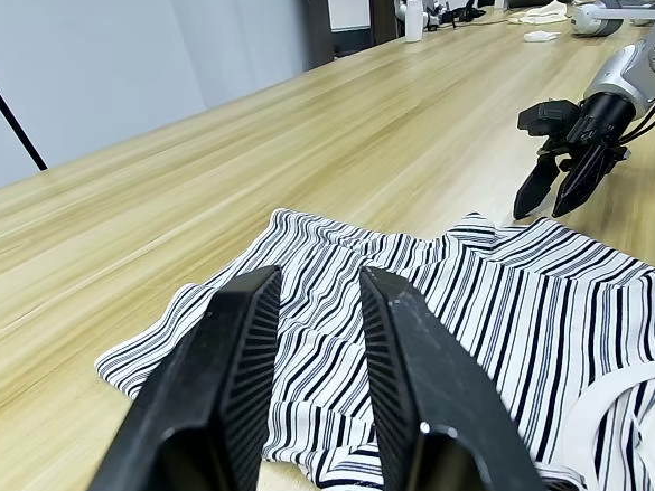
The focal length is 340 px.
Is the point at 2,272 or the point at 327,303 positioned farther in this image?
the point at 2,272

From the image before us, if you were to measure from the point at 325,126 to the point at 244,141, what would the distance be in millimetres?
178

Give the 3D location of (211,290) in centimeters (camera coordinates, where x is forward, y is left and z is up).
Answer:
(35.5, 12.2, -4.7)

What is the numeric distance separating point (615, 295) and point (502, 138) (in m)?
0.36

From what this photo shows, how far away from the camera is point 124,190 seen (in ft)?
2.02

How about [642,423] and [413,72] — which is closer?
[642,423]

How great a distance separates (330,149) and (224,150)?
0.780 ft

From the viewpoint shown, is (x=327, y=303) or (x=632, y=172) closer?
(x=327, y=303)

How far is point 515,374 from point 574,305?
86 mm

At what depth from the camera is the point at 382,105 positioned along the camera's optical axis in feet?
2.65

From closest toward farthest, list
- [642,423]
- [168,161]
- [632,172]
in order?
[642,423]
[632,172]
[168,161]

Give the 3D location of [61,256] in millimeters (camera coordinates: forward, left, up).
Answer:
(459, 358, -15)

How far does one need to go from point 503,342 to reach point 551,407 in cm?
5.2

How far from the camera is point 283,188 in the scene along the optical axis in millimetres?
538

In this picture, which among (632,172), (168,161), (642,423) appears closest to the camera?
(642,423)

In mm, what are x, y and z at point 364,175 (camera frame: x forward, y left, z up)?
(531, -58, 110)

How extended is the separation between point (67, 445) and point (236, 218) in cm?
30.8

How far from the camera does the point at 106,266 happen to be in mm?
425

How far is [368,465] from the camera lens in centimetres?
20.4

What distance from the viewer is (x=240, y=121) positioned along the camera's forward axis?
0.89m

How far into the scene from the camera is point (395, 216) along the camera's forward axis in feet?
1.40

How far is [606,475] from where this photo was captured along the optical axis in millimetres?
185

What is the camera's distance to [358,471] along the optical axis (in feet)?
0.67
